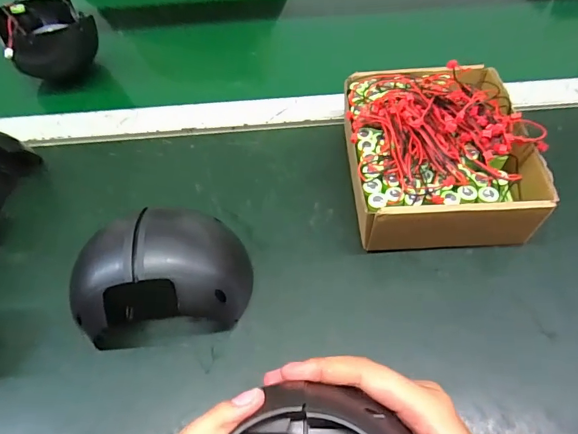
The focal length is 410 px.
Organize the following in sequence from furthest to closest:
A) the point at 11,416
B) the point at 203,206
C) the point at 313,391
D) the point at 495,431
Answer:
the point at 203,206, the point at 11,416, the point at 495,431, the point at 313,391

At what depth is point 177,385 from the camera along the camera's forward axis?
286 mm

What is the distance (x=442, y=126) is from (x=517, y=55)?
75.7 cm

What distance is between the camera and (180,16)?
0.81m

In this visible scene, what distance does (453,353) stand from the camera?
279mm

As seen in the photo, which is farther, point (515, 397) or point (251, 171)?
point (251, 171)

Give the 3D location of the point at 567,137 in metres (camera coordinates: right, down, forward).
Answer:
(0.272, -0.077, 0.389)

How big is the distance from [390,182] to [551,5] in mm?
796

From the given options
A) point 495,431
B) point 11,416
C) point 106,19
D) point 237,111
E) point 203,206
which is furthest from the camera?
point 106,19

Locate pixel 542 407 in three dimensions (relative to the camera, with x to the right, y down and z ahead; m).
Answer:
(0.163, 0.123, 0.259)

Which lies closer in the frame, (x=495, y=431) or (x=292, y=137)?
(x=495, y=431)

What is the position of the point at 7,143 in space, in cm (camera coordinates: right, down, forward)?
(-26.9, -7.0, 39.7)

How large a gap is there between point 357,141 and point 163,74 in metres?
0.74

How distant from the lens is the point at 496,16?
830 mm

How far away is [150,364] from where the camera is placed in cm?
29.6

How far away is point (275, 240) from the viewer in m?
0.35

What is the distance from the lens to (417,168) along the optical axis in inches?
12.01

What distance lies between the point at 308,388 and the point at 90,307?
16.0 centimetres

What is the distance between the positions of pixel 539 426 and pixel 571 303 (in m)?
0.10

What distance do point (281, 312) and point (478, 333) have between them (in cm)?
14.3

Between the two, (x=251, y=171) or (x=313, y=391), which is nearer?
(x=313, y=391)

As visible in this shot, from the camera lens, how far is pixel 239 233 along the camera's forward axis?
0.35 metres

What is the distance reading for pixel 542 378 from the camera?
0.881 ft
